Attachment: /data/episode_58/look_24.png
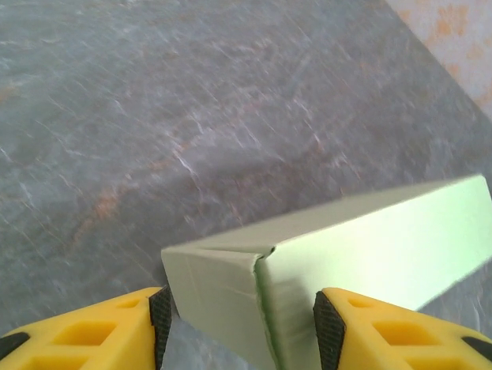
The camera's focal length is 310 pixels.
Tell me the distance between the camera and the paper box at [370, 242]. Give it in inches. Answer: Looks like 4.6 inches.
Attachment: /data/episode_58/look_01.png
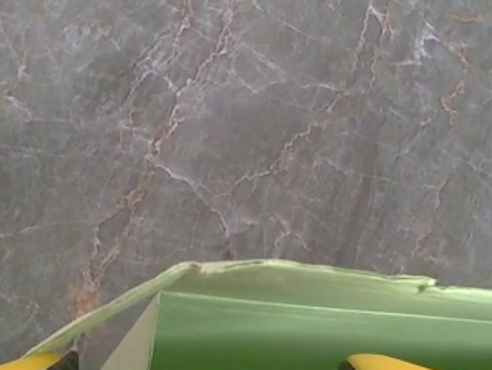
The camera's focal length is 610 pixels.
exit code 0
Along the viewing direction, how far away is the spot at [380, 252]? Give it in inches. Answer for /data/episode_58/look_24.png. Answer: 4.7 inches.
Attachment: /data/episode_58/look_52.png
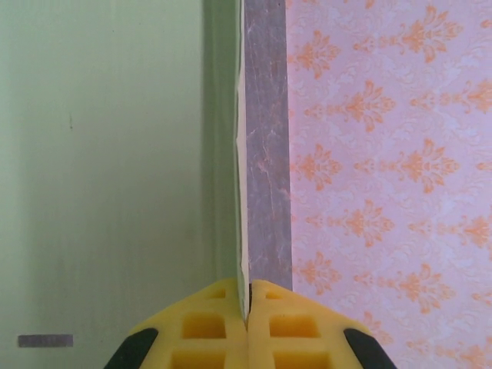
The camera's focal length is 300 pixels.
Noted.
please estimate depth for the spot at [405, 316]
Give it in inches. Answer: Roughly 14.1 inches from the viewpoint.
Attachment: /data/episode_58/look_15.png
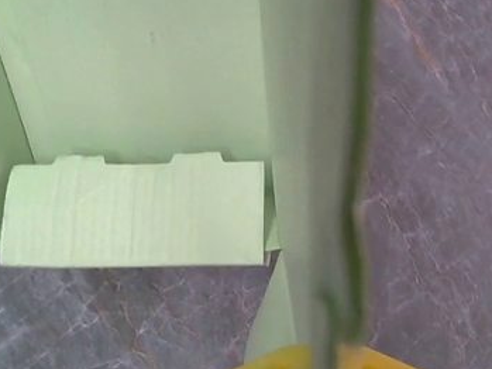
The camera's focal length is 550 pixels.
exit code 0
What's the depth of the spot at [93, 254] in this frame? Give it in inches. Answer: Approximately 8.3 inches.
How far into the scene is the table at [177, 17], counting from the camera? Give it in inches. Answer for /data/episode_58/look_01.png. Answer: Around 10.2 inches.
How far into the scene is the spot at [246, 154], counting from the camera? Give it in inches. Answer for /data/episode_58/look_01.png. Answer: Maybe 9.9 inches.
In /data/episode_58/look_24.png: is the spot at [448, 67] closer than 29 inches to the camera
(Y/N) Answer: Y
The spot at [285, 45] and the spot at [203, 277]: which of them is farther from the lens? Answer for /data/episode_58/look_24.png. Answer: Probably the spot at [285, 45].
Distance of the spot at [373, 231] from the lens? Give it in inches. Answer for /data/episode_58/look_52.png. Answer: Estimated at 14.5 inches.
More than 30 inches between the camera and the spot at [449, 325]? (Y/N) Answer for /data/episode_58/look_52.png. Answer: N
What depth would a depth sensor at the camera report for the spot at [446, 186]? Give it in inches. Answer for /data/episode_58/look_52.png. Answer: 12.9 inches, roughly.
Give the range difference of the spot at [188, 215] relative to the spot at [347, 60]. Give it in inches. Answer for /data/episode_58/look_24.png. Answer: Around -7.4 inches, I think.
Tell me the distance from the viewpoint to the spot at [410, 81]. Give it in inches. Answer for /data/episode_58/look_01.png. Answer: The spot at [410, 81] sits about 11.6 inches away.
